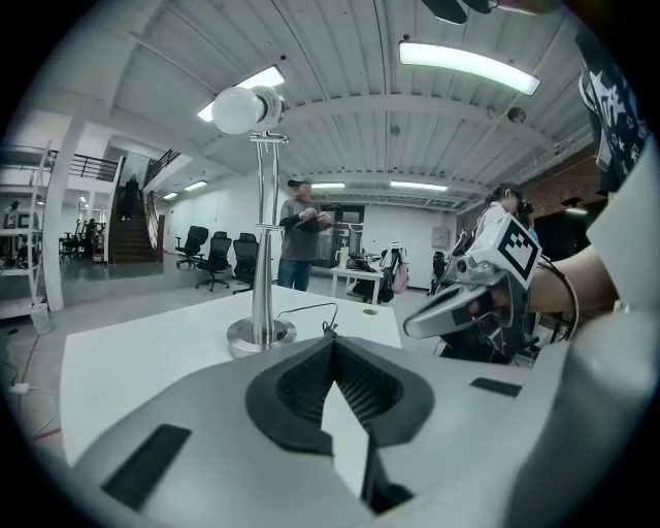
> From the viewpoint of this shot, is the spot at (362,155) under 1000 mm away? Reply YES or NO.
NO
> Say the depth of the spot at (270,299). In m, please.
0.280 m
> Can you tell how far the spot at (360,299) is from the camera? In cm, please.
228.7 cm
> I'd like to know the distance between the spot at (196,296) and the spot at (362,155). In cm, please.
388.9 cm
